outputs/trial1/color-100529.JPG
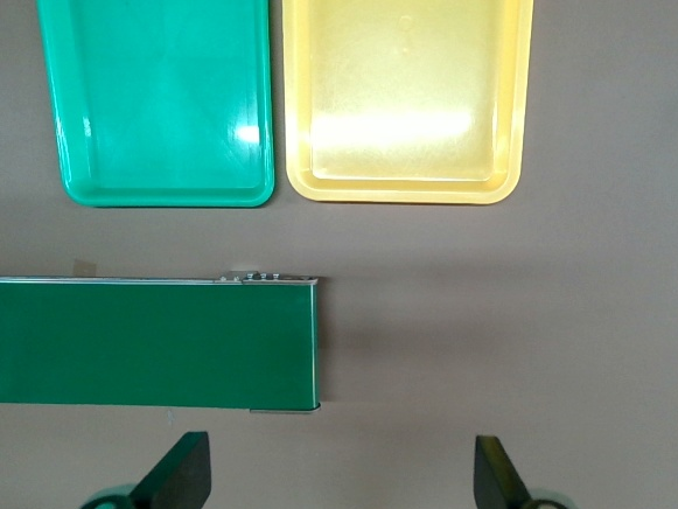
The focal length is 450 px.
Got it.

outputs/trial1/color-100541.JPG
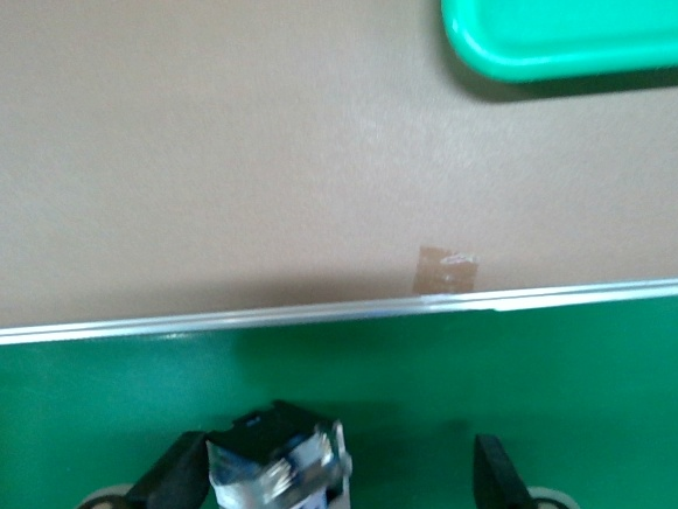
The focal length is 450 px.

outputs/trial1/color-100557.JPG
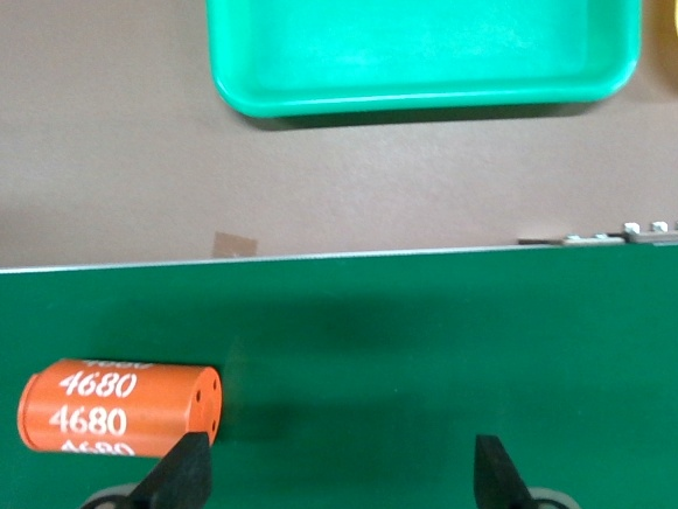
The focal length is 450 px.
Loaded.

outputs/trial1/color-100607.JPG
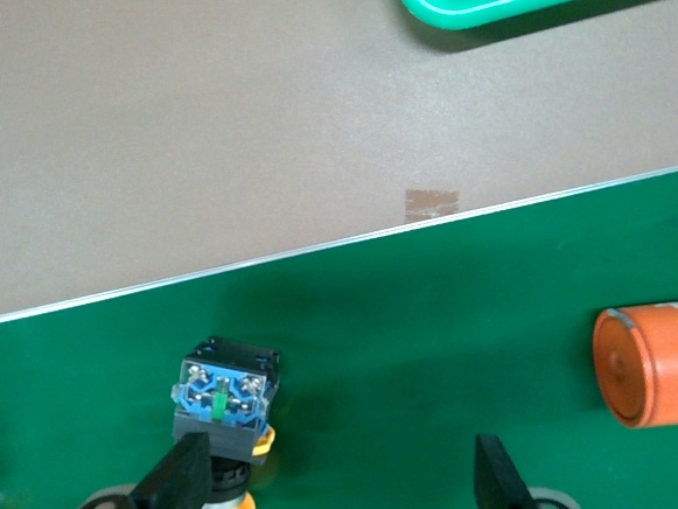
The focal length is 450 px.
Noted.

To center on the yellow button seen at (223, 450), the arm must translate left.
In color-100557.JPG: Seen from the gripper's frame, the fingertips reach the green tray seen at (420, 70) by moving 4 cm to the right, 18 cm up and 14 cm forward.
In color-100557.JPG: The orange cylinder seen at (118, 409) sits 11 cm from the gripper's fingertips.
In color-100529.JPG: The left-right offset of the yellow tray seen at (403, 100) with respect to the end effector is 5 cm to the right.
